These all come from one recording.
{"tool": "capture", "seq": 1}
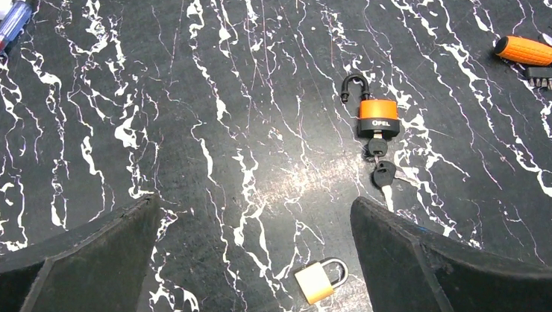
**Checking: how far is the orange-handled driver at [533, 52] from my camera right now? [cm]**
The camera is 41.5 cm from the orange-handled driver at [533, 52].

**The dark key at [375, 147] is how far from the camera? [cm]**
Roughly 38.8 cm from the viewpoint.

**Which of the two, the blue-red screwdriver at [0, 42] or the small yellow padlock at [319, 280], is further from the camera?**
The farther one is the blue-red screwdriver.

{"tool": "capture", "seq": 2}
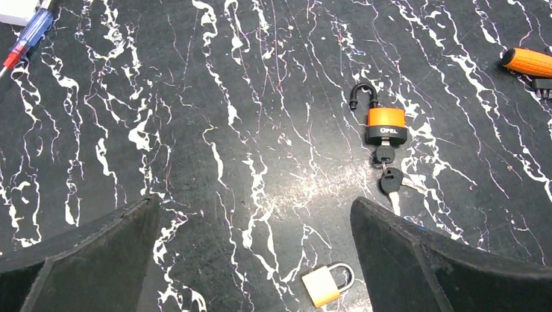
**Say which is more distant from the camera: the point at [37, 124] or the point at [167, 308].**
That's the point at [37, 124].

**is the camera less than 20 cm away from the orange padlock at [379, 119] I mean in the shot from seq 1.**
No

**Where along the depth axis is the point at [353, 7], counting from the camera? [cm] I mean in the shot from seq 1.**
It's about 45.6 cm away.

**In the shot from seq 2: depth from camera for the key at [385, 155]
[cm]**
The camera is 39.4 cm from the key at [385, 155].

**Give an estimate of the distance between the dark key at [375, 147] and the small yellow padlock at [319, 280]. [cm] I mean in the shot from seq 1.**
The distance is about 16.6 cm.

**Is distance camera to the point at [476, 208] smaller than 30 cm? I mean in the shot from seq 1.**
No

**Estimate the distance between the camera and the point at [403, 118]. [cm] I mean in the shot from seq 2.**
40.9 cm from the camera.

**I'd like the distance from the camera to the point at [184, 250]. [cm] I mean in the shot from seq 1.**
36.7 cm or so.

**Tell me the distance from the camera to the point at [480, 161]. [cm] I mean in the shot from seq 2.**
Roughly 40.9 cm from the viewpoint.

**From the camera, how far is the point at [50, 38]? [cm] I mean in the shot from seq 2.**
I'd say 46.0 cm.

